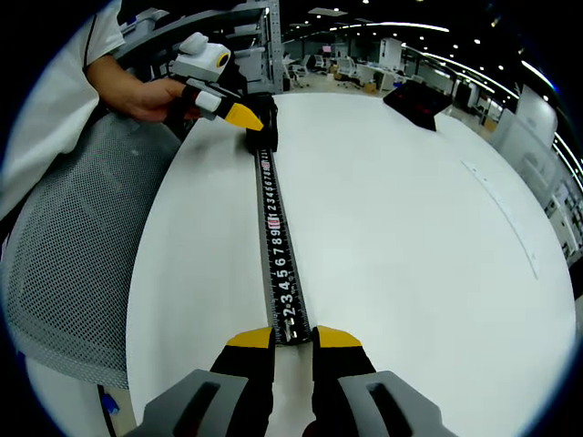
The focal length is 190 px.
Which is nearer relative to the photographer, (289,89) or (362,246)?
(362,246)

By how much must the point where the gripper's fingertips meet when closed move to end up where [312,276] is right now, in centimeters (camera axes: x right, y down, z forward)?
(1.1, -2.4, 2.9)

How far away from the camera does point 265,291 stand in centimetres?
14.7

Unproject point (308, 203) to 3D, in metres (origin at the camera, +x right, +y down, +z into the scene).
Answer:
(0.014, -0.028, 0.199)

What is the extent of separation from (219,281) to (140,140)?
1.016 ft

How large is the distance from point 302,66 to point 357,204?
5.583 m

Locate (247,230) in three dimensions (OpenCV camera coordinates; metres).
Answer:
(-0.045, 0.000, 0.180)

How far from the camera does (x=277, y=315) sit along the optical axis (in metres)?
0.115

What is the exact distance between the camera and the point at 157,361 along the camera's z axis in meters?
0.105

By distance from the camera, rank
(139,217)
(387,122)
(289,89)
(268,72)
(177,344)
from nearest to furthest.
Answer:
1. (177,344)
2. (139,217)
3. (387,122)
4. (268,72)
5. (289,89)

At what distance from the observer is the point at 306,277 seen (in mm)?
154

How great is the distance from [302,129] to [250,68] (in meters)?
1.086

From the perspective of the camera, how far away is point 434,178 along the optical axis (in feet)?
0.751

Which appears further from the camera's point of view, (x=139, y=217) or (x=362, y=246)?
(x=139, y=217)

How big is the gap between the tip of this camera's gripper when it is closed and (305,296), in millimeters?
22

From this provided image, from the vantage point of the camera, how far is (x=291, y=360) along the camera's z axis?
0.116 meters

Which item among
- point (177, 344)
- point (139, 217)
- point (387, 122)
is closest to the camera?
point (177, 344)

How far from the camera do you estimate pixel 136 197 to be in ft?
0.721

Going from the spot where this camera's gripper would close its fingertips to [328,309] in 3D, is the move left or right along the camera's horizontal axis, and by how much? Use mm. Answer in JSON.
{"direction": "right", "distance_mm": 22}

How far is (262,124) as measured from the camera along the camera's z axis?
9.37 inches

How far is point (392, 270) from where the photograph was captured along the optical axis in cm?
15.4

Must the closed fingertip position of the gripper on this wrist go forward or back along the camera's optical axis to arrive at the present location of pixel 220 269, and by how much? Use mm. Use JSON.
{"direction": "forward", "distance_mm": 32}

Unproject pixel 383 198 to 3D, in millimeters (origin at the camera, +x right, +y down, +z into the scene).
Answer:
(102, -37, 203)

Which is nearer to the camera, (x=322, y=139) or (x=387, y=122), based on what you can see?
(x=322, y=139)

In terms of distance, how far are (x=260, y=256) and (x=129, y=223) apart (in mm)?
211

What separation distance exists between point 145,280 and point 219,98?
22.8 centimetres

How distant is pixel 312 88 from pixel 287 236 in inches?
155.05
